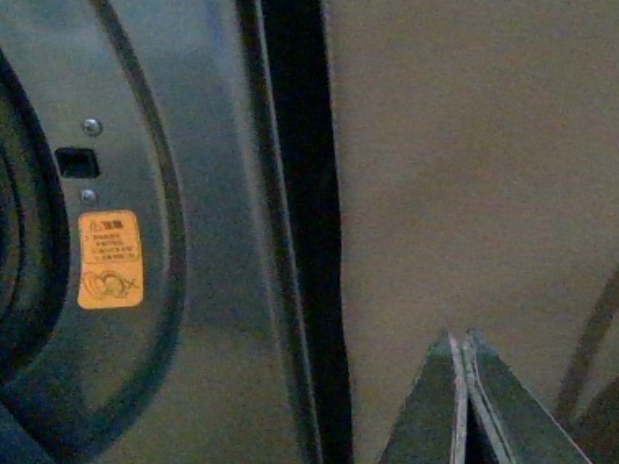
Question: I'd like to know the distance between the grey-brown panel at column 519, row 92 and the machine at column 143, row 43. (Unit: mm) Leave out the unit.
Answer: 164

Question: How far off is the grey-brown panel at column 519, row 92 from whoever took this picture? (Unit: mm) Leave out the unit.
Answer: 278

Question: The spot at column 491, row 36 is how far from the camera? (Unit: mm) Leave out the unit.
Answer: 268

Question: how much further back is the spot at column 322, row 350 compared to the machine at column 143, row 43
(Unit: mm) Leave out the unit.
Answer: 111

